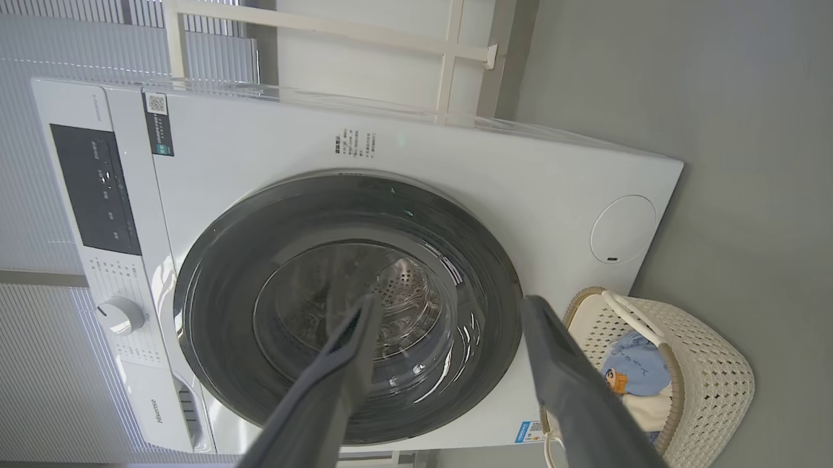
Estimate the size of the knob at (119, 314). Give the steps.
Physical size ≈ 5.4 cm
Opposite edges: (109, 298), (131, 333)
Size in pixels = sqrt((131 - 109)^2 + (333 - 298)^2) = 41 px
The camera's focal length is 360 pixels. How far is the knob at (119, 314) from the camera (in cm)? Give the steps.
Depth = focal length * physical size / size in pixels = 360 * 5.4 / 41 = 47.4 cm
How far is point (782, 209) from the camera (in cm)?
37.2
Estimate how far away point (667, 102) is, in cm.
53.7
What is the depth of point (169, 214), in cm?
41.4
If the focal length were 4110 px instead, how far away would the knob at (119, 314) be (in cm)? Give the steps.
Depth = focal length * physical size / size in pixels = 4110 * 5.4 / 41 = 541.3 cm
